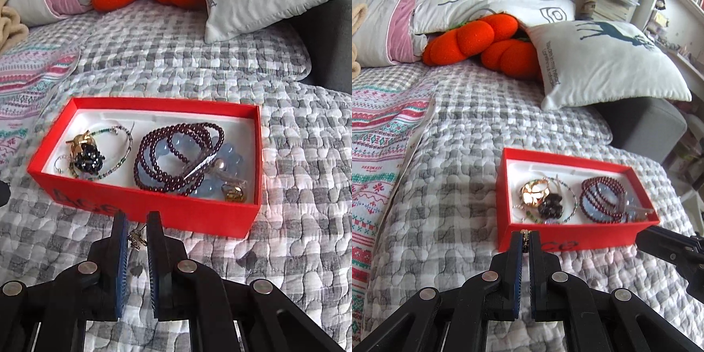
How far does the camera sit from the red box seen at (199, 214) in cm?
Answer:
About 16.5 centimeters
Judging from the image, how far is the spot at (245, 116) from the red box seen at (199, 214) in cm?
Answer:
About 9.3 centimeters
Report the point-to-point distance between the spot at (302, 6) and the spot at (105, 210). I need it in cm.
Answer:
About 38.8 centimeters
